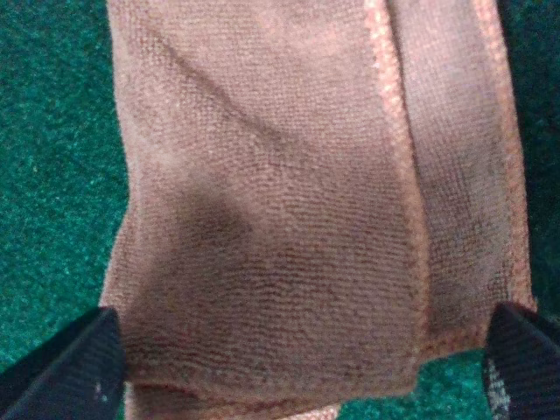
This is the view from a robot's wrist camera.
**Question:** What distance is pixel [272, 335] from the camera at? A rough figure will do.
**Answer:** 111 millimeters

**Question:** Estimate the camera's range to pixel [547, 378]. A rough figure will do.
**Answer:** 87 millimeters

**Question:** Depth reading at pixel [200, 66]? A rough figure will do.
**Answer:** 128 millimeters

